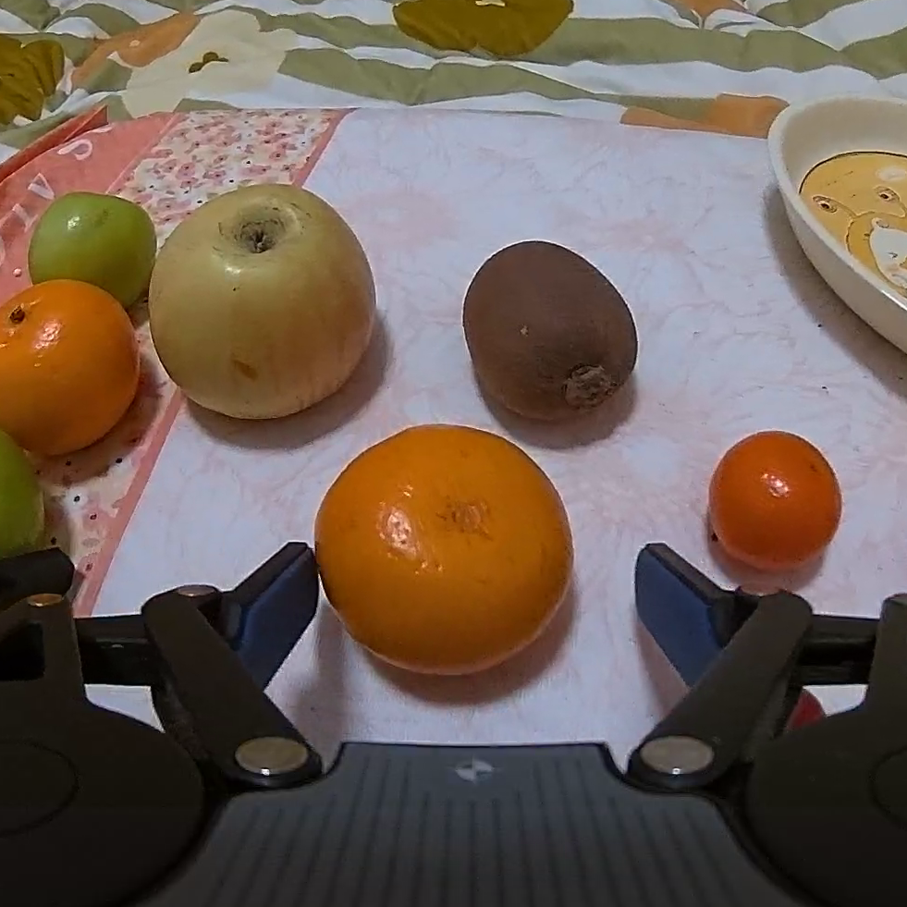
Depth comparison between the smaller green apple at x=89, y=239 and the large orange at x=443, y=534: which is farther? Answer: smaller green apple
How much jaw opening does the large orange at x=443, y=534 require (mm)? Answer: 56
